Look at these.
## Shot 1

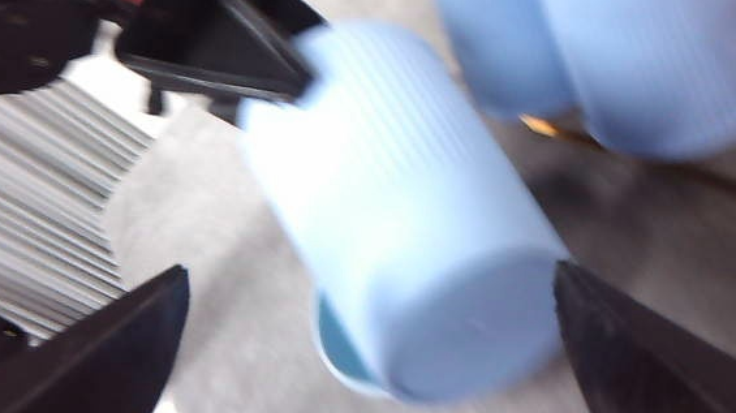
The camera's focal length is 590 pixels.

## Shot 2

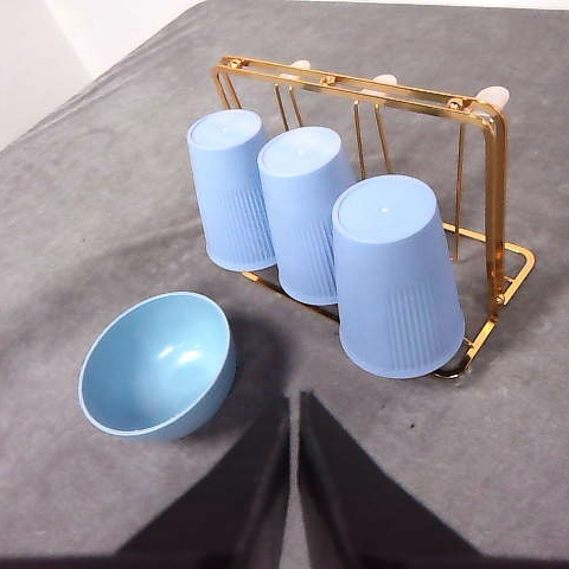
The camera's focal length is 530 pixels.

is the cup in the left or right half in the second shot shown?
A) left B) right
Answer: B
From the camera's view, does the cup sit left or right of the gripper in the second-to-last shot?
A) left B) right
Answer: B
